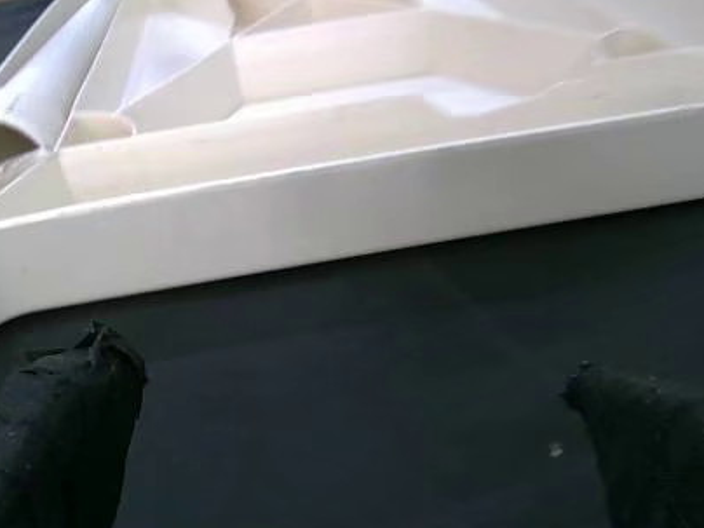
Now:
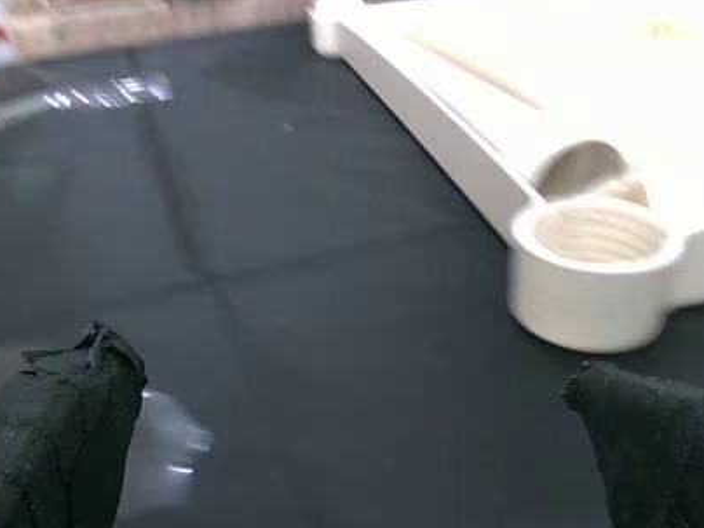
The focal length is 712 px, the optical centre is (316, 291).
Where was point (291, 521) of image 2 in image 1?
out of view
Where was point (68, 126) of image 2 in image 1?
out of view
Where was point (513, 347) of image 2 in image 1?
hidden
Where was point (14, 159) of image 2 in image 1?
out of view
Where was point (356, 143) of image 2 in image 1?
hidden
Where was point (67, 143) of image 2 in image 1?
out of view
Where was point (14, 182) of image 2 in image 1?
out of view
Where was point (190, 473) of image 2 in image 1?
out of view
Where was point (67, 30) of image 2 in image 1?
out of view
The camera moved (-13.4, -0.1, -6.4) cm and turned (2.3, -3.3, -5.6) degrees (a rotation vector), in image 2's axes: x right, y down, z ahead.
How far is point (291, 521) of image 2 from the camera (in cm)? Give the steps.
In image 1: out of view, so can't triangulate
Depth by eye ≈ 19.2 cm
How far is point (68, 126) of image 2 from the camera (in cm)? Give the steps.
In image 1: out of view, so can't triangulate
Depth by eye ≈ 52.2 cm
